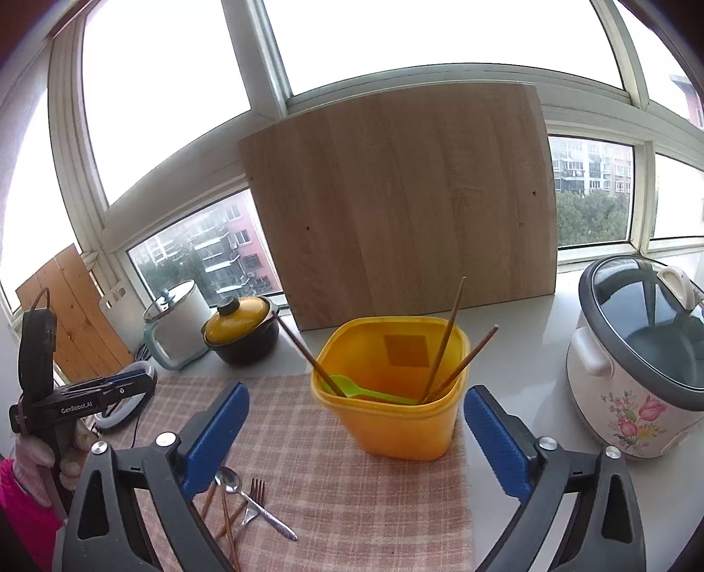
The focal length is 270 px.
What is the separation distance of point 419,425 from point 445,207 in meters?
0.347

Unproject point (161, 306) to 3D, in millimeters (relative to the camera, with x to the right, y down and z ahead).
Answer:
(-468, 3, 535)

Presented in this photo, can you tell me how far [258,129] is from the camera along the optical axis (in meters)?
0.399

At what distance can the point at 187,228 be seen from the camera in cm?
60.8

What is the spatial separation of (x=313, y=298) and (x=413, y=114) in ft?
1.264

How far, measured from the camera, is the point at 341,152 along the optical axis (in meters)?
0.393

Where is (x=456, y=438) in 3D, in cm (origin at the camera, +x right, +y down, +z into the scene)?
(12.6, 16.5, 28.9)

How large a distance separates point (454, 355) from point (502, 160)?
1.115 ft

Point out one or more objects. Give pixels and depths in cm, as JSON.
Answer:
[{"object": "green spoon", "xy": [365, 391], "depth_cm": 27.3}, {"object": "yellow plastic tub", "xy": [396, 433], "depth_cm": 22.9}]

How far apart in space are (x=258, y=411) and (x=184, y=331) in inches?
11.69

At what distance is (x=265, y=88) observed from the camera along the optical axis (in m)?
0.359

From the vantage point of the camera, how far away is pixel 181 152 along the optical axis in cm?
43.8

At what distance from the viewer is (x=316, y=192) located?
431 mm

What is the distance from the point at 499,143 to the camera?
342mm

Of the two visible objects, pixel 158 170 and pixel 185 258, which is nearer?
pixel 158 170

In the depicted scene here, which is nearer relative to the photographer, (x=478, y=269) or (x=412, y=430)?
(x=412, y=430)

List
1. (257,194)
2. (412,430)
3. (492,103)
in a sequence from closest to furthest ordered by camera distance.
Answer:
(412,430), (492,103), (257,194)

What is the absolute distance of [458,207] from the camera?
0.409 m
